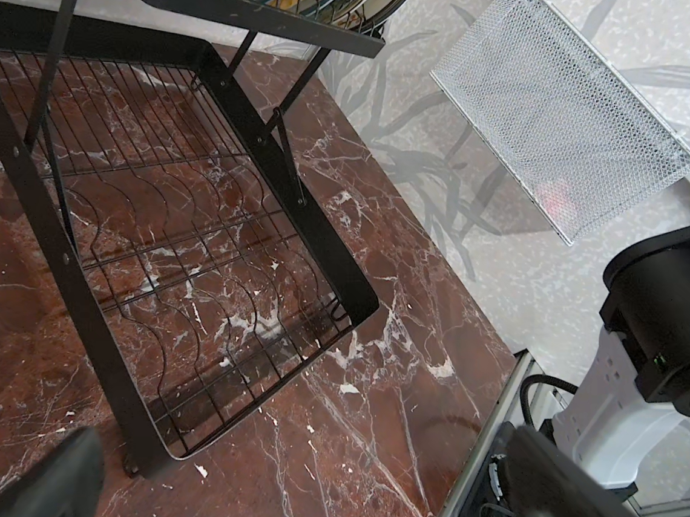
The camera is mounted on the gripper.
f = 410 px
### To narrow the gripper's gap from the dish rack at pixel x=212, y=284, is a move to the left or to the right needed? Answer in JSON.
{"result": "left"}

### Suppose the gripper extends 20 centimeters forward. Do the fingertips end up short of the point level with the dish rack at pixel x=212, y=284? Answer in JSON.
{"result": true}

